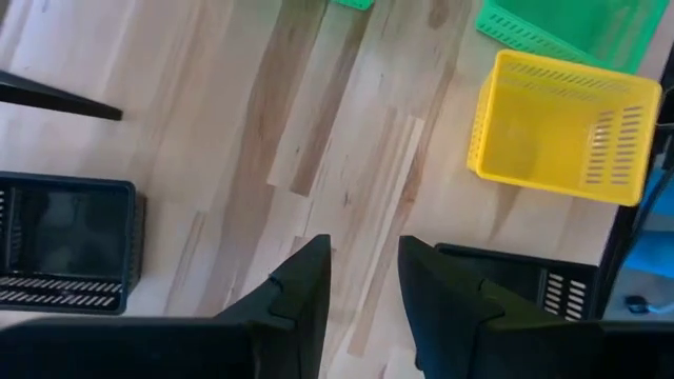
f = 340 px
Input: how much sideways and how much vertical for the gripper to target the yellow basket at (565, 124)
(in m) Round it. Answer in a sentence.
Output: The end effector points straight at the yellow basket at (565, 124) after shifting 0.23 metres to the right and 0.00 metres up.
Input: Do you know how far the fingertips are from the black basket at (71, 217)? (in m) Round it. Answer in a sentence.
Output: The black basket at (71, 217) lies roughly 0.35 metres from the fingertips.
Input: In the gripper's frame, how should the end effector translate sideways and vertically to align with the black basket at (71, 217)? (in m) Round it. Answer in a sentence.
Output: The in-plane displacement from the gripper axis to the black basket at (71, 217) amounts to 0.27 metres to the left and 0.08 metres down.
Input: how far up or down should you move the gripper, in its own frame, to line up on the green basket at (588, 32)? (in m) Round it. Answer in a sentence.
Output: The TCP, moving up or down in the end effector's frame to center on the green basket at (588, 32), needs to go 0.09 metres up.
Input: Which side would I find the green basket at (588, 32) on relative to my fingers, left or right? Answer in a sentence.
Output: Horizontally, the green basket at (588, 32) is offset from the gripper to the right.
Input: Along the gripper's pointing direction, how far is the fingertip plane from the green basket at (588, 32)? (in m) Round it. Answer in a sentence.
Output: For the fingertips to be even with the green basket at (588, 32), the arm must advance 0.30 metres.
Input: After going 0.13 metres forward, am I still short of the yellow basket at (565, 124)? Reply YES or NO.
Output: YES.
